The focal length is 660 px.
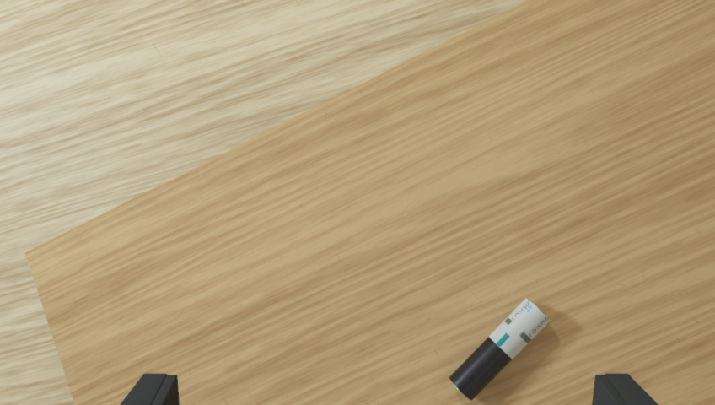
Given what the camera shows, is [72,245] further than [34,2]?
No

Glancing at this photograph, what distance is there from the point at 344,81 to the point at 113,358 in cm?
23.7

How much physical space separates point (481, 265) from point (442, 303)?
3.3 cm

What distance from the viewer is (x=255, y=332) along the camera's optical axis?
418mm

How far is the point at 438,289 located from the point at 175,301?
172 millimetres

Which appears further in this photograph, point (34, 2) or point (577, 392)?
point (34, 2)

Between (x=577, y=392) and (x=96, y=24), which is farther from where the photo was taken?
(x=96, y=24)

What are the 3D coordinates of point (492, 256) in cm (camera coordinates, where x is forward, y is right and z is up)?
(40.0, 8.2, -3.3)

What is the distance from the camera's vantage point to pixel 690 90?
0.394m

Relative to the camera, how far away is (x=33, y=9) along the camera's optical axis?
488 mm

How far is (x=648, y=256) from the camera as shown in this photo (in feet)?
1.260

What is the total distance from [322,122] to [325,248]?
0.083m

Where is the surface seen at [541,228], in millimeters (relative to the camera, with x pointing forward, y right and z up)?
(397, 111, -16)

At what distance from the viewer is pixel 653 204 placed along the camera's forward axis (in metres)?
0.388

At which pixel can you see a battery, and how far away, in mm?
(498, 349), 373 mm

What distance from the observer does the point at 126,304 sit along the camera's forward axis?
17.20 inches

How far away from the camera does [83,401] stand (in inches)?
16.99

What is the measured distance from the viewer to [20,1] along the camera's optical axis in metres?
0.491
